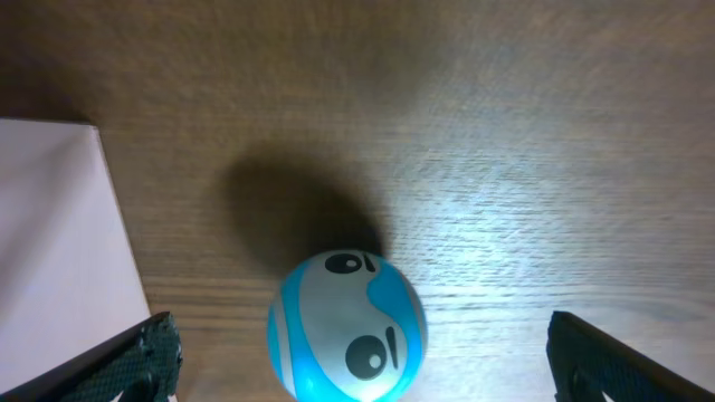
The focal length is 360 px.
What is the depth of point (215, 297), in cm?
16.6
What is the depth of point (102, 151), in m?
0.126
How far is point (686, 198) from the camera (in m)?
0.149
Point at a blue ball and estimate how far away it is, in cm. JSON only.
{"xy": [346, 334], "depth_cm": 10.9}
